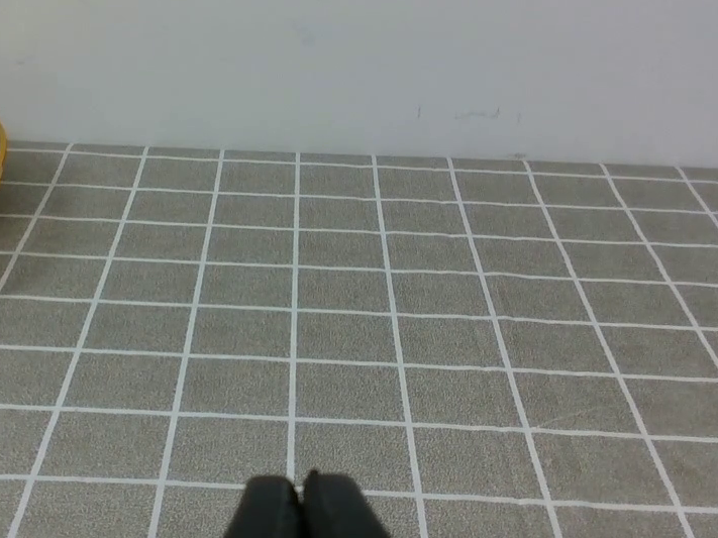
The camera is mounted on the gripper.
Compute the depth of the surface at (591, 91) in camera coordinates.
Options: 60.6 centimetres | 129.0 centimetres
60.6 centimetres
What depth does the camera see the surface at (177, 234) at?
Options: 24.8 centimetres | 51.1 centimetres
51.1 centimetres
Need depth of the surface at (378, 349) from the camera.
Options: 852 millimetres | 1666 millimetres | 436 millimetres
436 millimetres
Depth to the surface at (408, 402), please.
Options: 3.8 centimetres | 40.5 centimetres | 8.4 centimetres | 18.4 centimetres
40.5 centimetres
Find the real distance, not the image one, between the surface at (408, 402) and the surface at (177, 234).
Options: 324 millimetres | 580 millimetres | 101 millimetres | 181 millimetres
181 millimetres
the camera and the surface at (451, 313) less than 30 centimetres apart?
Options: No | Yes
No
